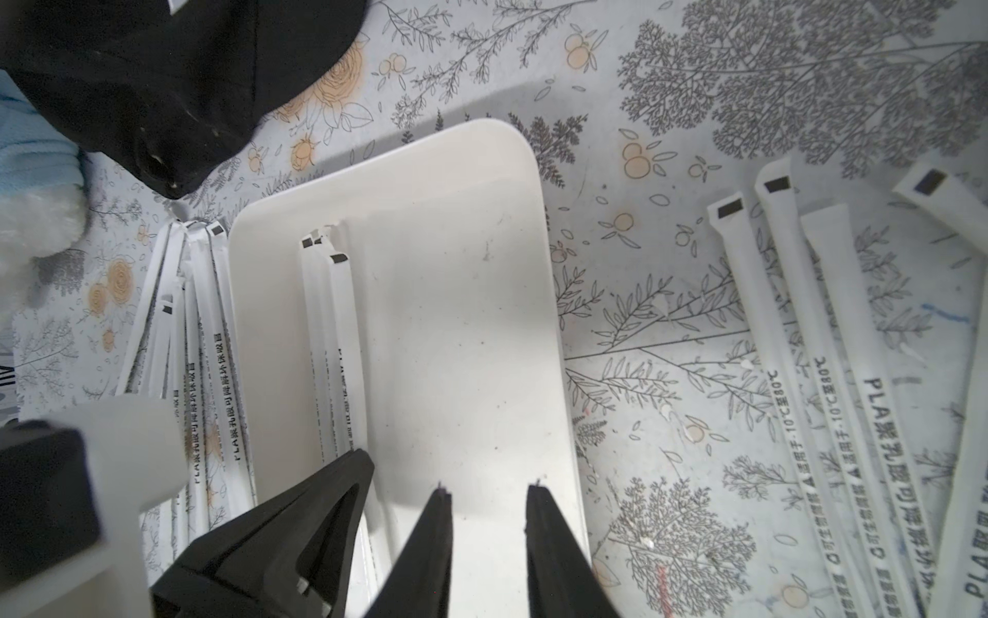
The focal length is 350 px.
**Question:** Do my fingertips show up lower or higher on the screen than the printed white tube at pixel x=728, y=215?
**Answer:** In the picture, the fingertips appear lower than the printed white tube at pixel x=728, y=215.

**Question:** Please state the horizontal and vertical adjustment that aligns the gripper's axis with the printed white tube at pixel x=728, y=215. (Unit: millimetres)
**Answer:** The gripper should go 104 millimetres right and 54 millimetres up.

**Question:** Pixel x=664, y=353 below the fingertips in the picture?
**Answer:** No.

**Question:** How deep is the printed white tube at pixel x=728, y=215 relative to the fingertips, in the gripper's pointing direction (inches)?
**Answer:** Looks like 3.6 inches.

